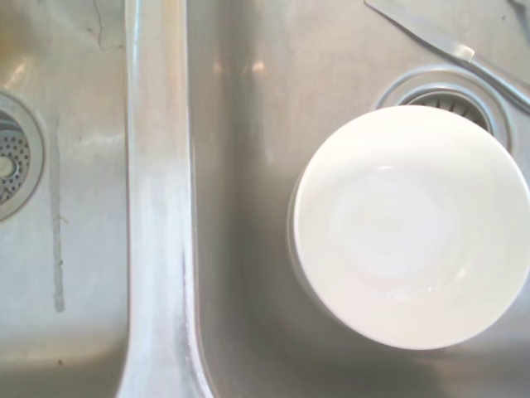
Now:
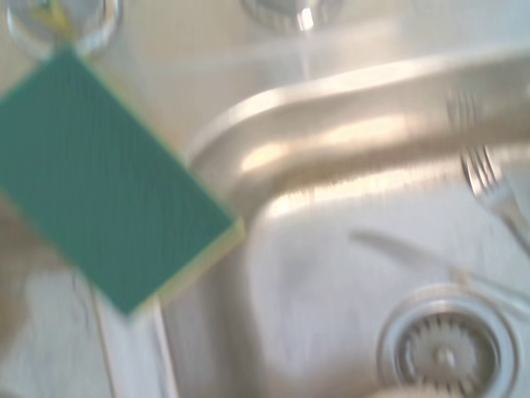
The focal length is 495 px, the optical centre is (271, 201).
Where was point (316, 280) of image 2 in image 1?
[325, 41]
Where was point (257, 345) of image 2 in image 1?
[258, 92]
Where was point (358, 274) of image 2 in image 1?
[367, 42]
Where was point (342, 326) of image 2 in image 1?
[343, 89]
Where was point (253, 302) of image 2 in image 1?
[261, 51]
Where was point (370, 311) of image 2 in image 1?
[373, 79]
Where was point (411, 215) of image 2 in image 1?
out of view
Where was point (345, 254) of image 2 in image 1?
[358, 20]
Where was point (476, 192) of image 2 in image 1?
out of view
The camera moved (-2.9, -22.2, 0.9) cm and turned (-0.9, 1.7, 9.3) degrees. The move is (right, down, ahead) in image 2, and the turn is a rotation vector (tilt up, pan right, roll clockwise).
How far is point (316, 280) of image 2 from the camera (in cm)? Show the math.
In image 1: (325, 41)
Lens distortion: small
With the camera's turn undone = (325, 41) rotated by (0.9, -1.7, -9.3) degrees = (283, 27)
Disparity in y = 27 − 280 = -253 px
Pixels from centre = 27 − 201 = -174 px
Depth = (focal length × move down − pixels from centre × move ahead) ÷ disparity = (495 × (-22.2) − (-174) × 0.9) ÷ (-253) = (-10989 − (-156.6)) ÷ (-253) = -10832.4 ÷ (-253) = 42.8 cm
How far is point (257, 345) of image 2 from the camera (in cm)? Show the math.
In image 1: (258, 92)
Lens distortion: small
With the camera's turn undone = (258, 92) rotated by (0.9, -1.7, -9.3) degrees = (225, 88)
Disparity in y = 88 − 345 = -257 px
Pixels from centre = 88 − 201 = -113 px
Depth = (focal length × move down − pixels from centre × move ahead) ÷ disparity = (495 × (-22.2) − (-113) × 0.9) ÷ (-257) = (-10989 − (-101.7)) ÷ (-257) = -10887.3 ÷ (-257) = 42.4 cm
